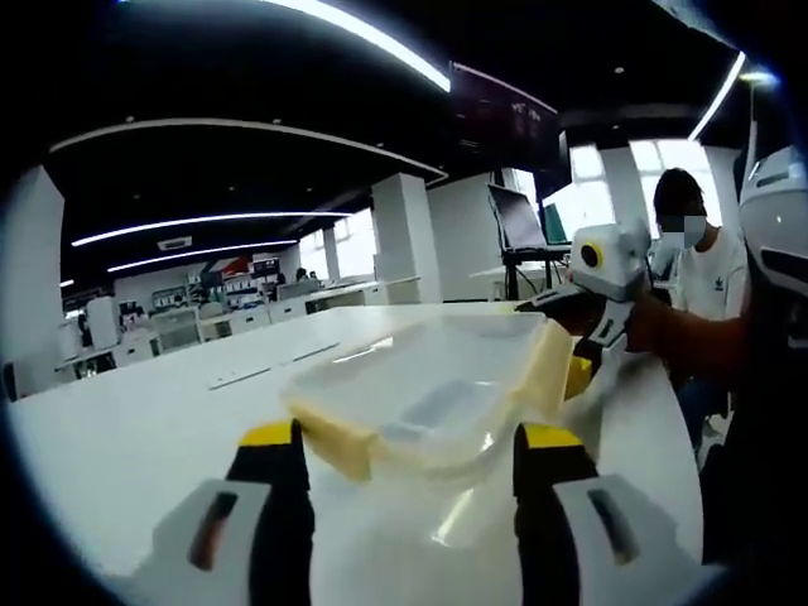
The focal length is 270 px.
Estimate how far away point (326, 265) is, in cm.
583.6
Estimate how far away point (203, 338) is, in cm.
170.9
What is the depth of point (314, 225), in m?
5.78
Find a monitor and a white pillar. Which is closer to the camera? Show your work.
Monitor: pixel (520, 230), depth ≈ 87.7 cm
White pillar: pixel (405, 236), depth ≈ 437.6 cm
Compare the depths: 87.7 < 437.6
Answer: monitor
